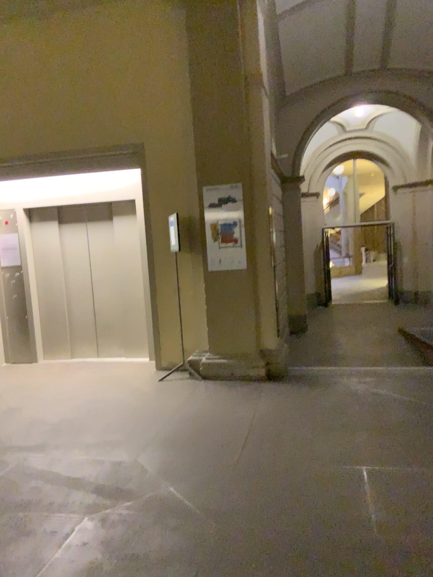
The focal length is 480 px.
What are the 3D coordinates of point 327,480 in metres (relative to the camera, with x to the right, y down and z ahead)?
(0.65, 1.16, 2.80)

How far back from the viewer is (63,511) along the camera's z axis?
8.71 ft

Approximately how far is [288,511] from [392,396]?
1977 mm

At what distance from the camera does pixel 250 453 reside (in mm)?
3223

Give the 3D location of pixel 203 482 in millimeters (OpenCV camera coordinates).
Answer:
(-75, 1200, 2869)

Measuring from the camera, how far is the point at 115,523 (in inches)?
98.9

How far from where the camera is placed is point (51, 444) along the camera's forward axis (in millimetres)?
3582

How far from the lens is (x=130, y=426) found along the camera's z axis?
3852 mm

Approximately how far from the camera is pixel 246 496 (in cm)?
269

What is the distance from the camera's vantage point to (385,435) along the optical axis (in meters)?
3.37

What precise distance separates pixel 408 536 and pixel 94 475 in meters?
1.86

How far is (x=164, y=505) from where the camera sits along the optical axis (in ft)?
8.71

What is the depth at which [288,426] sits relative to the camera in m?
3.65

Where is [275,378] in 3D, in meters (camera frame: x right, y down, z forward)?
(0.61, 0.99, 4.90)
